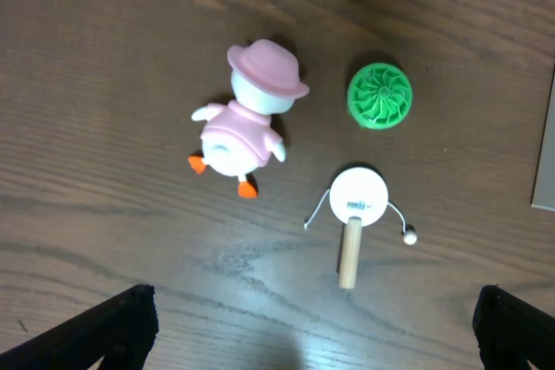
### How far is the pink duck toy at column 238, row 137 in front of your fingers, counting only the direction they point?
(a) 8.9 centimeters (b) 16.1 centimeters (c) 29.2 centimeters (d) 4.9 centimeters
b

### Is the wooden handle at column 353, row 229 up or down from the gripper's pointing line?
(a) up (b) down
b

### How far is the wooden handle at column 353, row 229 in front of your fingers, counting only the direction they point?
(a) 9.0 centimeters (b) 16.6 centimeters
b

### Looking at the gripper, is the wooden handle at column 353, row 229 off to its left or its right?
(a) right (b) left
a

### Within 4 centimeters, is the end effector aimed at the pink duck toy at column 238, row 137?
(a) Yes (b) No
b

